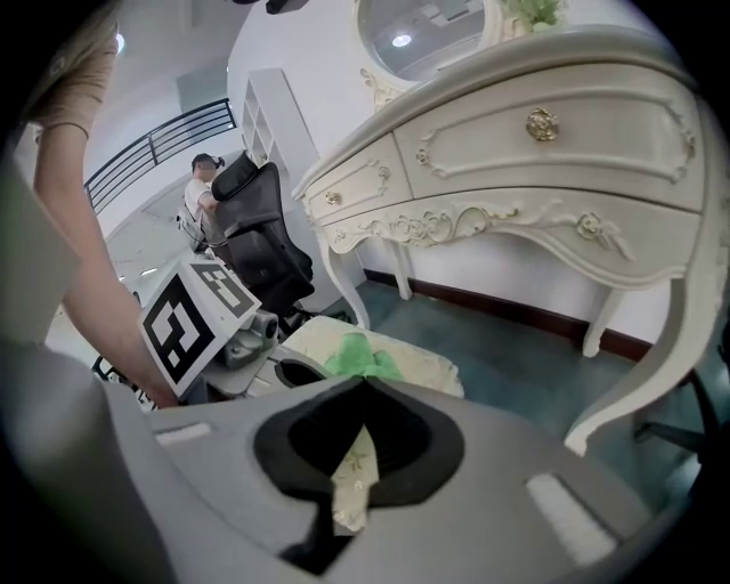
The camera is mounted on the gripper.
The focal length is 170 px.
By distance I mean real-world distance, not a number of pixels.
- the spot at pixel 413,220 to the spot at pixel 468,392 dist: 612 mm
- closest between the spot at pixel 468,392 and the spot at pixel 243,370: the spot at pixel 243,370
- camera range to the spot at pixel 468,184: 189 mm
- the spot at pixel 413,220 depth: 291 mm
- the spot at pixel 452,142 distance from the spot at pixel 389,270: 1042 mm
